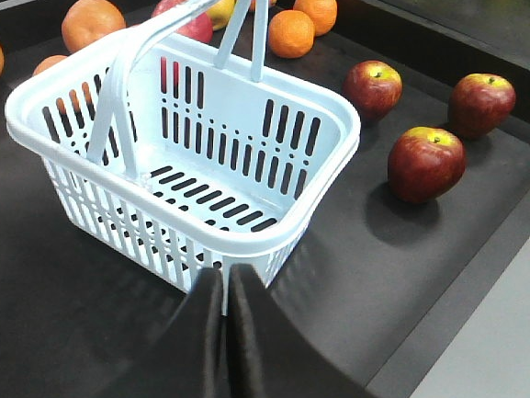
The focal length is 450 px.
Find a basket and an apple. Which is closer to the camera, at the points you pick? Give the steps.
Basket: pixel (196, 156), depth ≈ 54.3 cm
Apple: pixel (426, 160), depth ≈ 47.3 cm
Depths: 47.3 < 54.3
Closer to the camera: apple
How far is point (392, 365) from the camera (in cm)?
32.0
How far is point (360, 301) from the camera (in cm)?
43.2
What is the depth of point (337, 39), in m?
0.786
